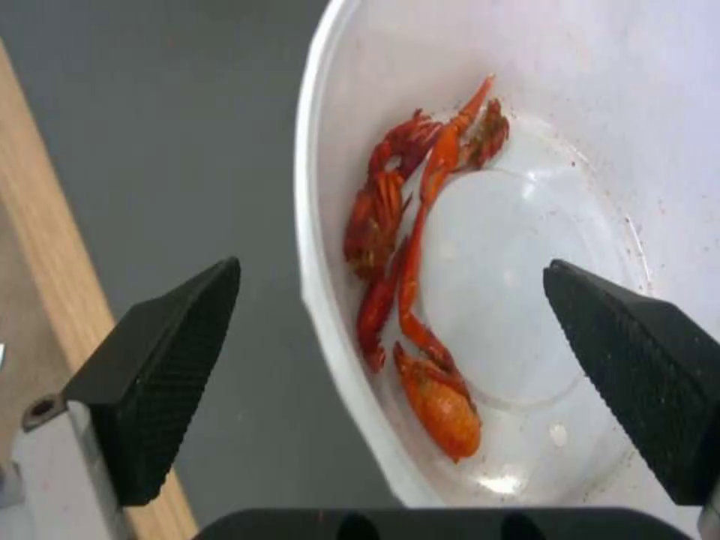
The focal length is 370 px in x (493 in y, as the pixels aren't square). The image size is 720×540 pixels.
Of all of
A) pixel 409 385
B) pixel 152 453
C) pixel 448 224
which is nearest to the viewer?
pixel 152 453

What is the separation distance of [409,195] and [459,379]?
8.3 centimetres

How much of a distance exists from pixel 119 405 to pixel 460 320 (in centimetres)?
17.3

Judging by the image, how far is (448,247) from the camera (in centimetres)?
21.8

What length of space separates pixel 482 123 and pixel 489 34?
41mm

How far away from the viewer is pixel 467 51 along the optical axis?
0.209 metres

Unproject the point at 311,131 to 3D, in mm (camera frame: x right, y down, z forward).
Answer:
(-17, -35, 127)

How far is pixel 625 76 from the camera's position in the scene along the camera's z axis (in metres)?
0.203

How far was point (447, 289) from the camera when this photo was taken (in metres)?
0.212

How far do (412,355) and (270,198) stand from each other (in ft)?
0.349

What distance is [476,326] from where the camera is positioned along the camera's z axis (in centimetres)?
20.8

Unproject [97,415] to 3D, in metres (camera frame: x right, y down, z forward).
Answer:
(-0.049, 0.021, 0.067)

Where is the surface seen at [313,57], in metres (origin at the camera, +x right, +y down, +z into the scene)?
(-0.017, -0.058, 0.135)

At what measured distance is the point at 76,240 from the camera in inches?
7.75

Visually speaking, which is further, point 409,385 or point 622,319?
point 409,385

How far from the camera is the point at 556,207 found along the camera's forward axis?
9.23 inches

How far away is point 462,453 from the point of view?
170mm

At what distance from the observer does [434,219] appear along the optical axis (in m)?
0.221

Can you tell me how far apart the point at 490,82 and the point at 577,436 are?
0.163 m

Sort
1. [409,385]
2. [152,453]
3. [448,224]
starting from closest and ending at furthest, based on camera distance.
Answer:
[152,453] < [409,385] < [448,224]

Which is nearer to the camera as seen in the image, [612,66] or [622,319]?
[622,319]

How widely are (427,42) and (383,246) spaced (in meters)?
0.085

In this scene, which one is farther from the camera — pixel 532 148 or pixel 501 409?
pixel 532 148
